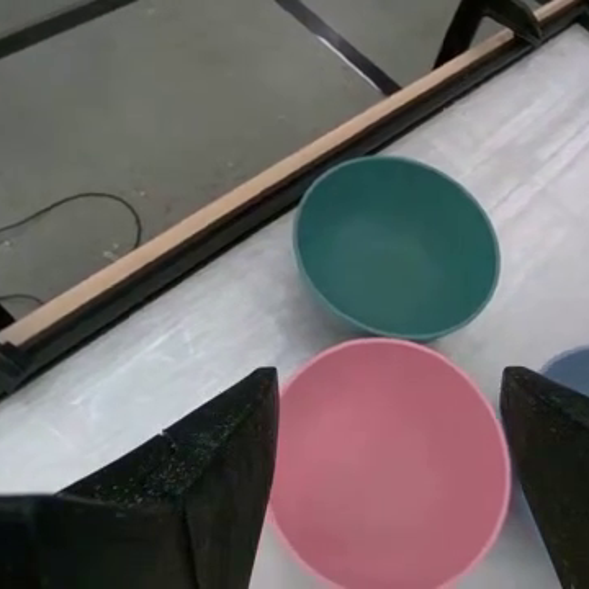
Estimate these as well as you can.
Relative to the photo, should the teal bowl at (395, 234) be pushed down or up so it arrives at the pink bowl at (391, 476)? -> Down
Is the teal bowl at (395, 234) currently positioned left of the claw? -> Nope
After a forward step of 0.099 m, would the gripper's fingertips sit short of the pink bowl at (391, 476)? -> Yep
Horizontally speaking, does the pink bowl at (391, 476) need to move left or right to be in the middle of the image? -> Left
